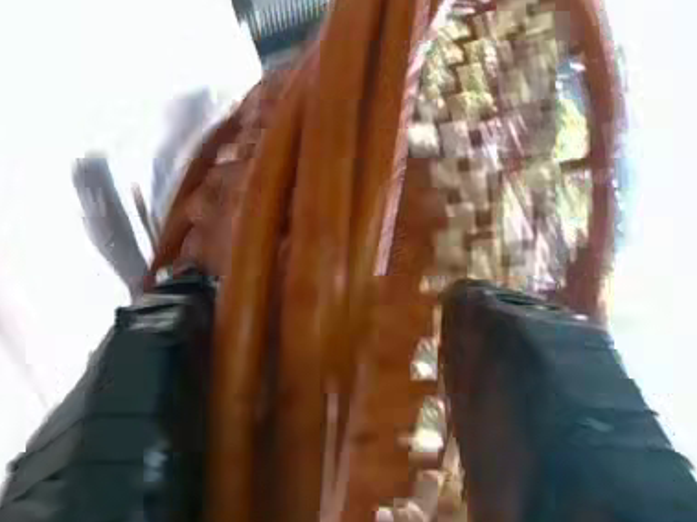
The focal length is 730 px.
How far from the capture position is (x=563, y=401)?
0.069 m

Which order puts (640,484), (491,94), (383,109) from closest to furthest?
1. (640,484)
2. (383,109)
3. (491,94)

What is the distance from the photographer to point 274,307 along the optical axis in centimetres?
8.0

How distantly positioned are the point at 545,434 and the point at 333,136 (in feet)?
0.126

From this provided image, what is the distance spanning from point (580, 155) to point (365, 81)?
13.6 cm

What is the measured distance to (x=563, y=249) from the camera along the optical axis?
8.08 inches

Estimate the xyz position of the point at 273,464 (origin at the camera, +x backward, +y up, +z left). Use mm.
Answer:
(-77, -22, 8)

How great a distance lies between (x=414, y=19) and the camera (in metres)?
0.089

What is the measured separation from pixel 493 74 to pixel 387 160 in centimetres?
11.4

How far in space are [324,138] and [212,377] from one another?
0.030 meters

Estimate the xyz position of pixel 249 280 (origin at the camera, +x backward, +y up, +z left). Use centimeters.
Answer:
(-7.9, -0.2, 1.1)

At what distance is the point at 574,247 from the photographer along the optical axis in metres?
0.207

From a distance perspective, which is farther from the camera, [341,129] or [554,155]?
[554,155]

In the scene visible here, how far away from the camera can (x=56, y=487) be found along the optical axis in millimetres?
58

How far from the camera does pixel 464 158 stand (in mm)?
186

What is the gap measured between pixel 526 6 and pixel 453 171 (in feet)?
0.151

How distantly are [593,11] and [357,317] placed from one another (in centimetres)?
14.2

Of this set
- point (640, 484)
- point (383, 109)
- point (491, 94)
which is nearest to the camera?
point (640, 484)

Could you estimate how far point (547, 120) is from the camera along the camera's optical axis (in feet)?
0.661

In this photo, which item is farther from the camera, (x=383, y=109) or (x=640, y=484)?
(x=383, y=109)

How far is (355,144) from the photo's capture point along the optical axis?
0.274ft

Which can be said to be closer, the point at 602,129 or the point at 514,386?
the point at 514,386

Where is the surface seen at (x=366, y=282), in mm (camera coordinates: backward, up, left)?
(-81, -2, -2)
